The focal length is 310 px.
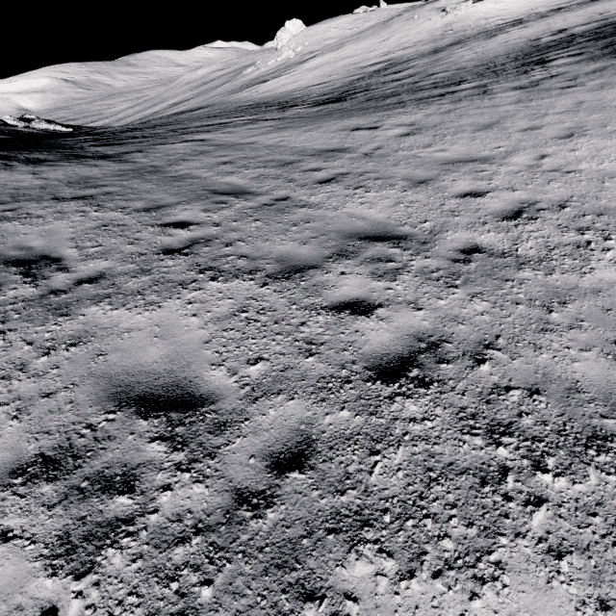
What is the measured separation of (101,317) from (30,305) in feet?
3.86

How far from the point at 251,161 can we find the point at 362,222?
222 inches

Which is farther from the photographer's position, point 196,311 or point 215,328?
point 196,311

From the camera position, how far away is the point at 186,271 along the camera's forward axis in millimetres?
4691

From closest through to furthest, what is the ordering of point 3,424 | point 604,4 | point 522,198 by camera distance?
point 3,424
point 522,198
point 604,4

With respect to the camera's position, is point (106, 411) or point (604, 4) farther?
point (604, 4)

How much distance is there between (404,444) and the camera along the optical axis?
2.56m

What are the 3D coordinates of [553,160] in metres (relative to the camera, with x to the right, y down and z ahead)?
(5.33, -3.20, 6.68)

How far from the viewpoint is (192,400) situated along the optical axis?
2.99m

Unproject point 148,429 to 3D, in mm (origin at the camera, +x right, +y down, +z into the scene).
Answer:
(-1435, 1097, 2775)

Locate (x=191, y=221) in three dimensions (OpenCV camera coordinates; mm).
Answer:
(-2337, -1722, 6156)

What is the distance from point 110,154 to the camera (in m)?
12.5

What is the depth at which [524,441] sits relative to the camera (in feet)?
8.26

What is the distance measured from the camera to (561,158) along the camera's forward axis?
263 inches

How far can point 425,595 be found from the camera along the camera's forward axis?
185cm

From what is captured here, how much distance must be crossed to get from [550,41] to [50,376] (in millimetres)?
26223

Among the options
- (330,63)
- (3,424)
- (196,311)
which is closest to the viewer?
(3,424)

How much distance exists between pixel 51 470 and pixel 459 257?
17.5 feet

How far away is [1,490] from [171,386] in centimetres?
140

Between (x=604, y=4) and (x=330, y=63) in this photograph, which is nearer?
(x=604, y=4)

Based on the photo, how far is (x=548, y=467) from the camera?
2355mm

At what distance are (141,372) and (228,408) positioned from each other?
1.10 metres

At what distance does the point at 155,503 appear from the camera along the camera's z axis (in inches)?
91.7
